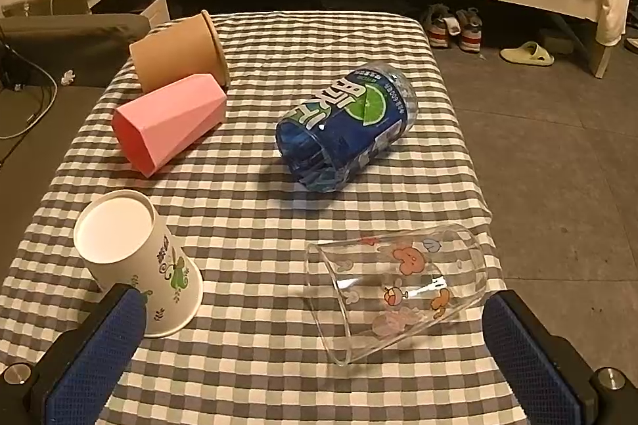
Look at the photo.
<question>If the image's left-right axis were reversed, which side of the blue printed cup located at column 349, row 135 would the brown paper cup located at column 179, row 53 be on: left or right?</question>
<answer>Right.</answer>
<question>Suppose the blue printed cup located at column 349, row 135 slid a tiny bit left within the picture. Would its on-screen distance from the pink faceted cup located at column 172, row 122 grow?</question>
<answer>No.</answer>
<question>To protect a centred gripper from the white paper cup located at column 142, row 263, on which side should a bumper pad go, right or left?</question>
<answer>Left.</answer>
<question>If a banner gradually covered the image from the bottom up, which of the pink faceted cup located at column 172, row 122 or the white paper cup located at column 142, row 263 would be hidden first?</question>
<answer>The white paper cup.</answer>
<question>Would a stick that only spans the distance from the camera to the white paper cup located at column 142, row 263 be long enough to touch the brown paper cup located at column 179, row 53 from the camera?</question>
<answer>No.</answer>
